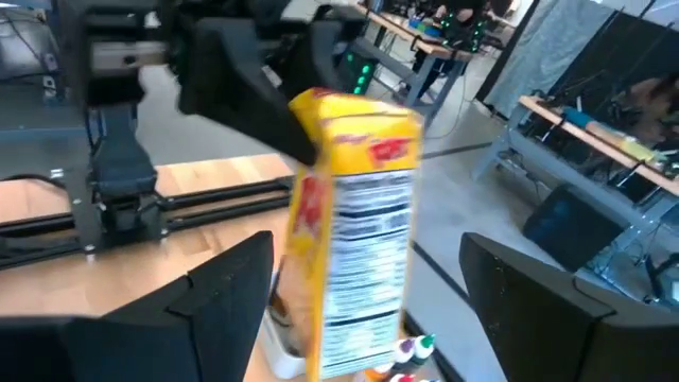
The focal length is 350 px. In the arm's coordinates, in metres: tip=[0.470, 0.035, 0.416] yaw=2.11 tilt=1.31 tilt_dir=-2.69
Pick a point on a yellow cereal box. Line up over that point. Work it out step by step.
Yellow cereal box: at (343, 271)
Where the gripper would land: (329, 330)
Gap right in the image ≈ -0.001 m
Gap up in the image ≈ 0.012 m
Image right, in the arm's axes = (cos(yaw), sin(yaw)) = (cos(2.11), sin(2.11)) = (-0.513, 0.858)
Image up, in the arm's axes = (-sin(yaw), cos(yaw)) = (-0.858, -0.513)
Move = gap right × image right + gap up × image up = -0.001 × (-0.513, 0.858) + 0.012 × (-0.858, -0.513) = (-0.010, -0.007) m
Target = tip + move = (0.470, 0.035) + (-0.010, -0.007) = (0.460, 0.028) m
Distance to move = √((-0.010)² + (-0.007)²) = 0.012 m
Lined up already (within 0.02 m)? 0.012 < 0.02, so yes
